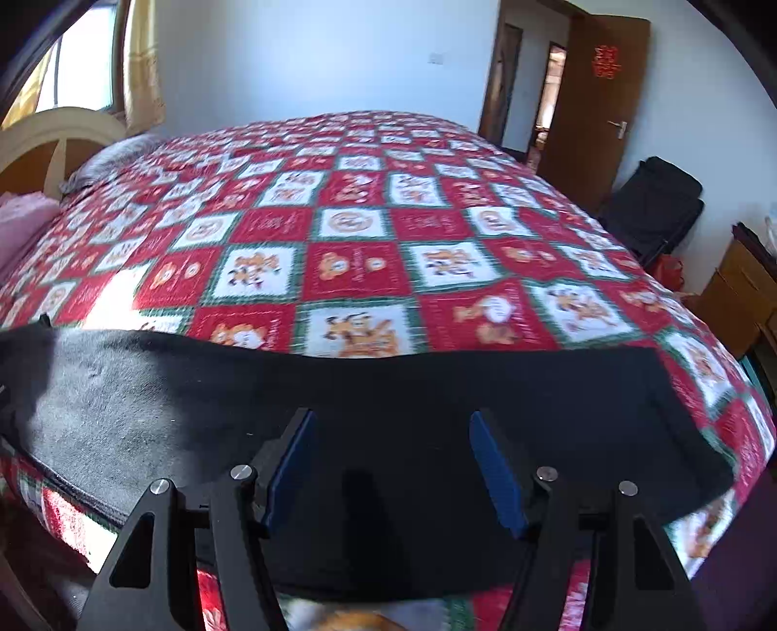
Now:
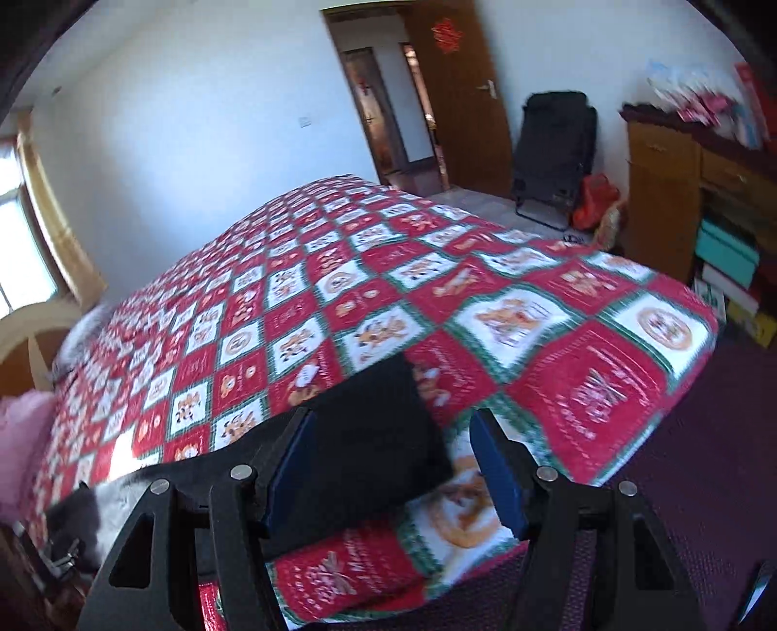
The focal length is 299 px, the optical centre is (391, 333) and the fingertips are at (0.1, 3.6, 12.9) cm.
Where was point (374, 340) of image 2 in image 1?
[576, 310]
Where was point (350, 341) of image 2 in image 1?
[545, 297]
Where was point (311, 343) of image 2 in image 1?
[477, 271]
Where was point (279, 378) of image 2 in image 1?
[434, 293]
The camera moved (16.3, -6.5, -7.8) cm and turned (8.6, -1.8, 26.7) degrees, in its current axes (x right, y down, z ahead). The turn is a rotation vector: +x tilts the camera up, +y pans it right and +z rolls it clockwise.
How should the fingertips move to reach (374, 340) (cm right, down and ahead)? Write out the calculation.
Match in image 1: (576, 310)
Lens distortion: too large to triangulate
Estimated depth ≈ 29.8 cm
Right of the camera = (x − centre x) × depth ÷ focal length = (374 − 391) × 29.8 ÷ 299 = -1.7 cm
Down from the camera = (y − centre y) × depth ÷ focal length = (340 − 333) × 29.8 ÷ 299 = 0.7 cm
From the fingertips = (right, down, depth) − fingertips = (-1.7, 0.7, 29.8) − (0.1, 3.6, 12.9) = (-1.8, -2.9, 16.9) cm
Between the fingers? no
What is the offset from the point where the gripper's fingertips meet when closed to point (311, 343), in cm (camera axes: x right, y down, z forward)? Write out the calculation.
Match in image 1: (477, 271)
Lens distortion: small
With the camera's turn undone = (477, 271) rotated by (-8.6, 1.8, -26.7) degrees = (458, 282)
Parallax in x = 458 − 311 = 147 px
Pixels from centre = 458 − 391 = 67 px
Depth = (focal length × move right − pixels from centre × move ahead) ÷ parallax = (299 × 16.3 − 67 × (-7.8)) ÷ 147 = (4873.7 − (-522.6)) ÷ 147 = 5396.3 ÷ 147 = 36.7 cm
Right of the camera ≈ -10.1 cm
Down from the camera ≈ 1.2 cm
From the fingertips = (right, down, depth) − fingertips = (-10.1, 1.2, 36.7) − (0.1, 3.6, 12.9) = (-10.2, -2.4, 23.8) cm
Between the fingers? no
